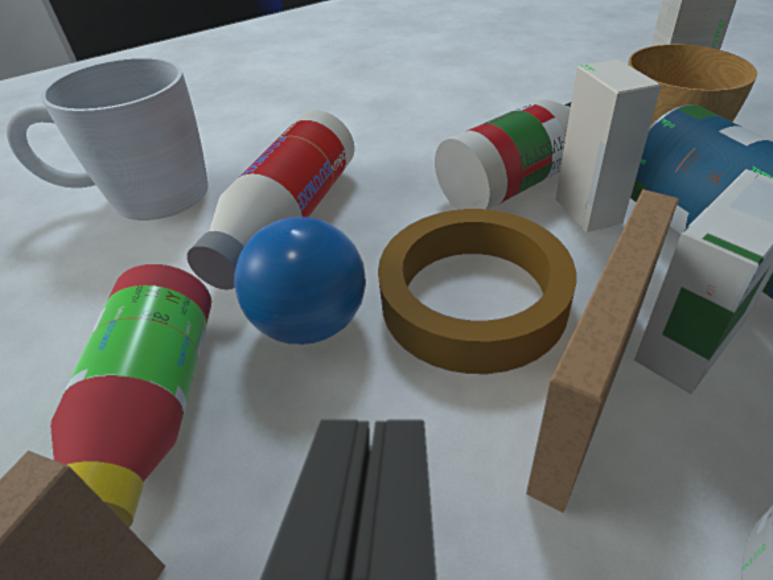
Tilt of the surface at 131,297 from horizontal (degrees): 3
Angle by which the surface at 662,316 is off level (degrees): 90
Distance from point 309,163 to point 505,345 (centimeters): 17
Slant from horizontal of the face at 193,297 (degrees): 65
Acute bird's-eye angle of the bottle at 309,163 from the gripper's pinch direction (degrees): 74
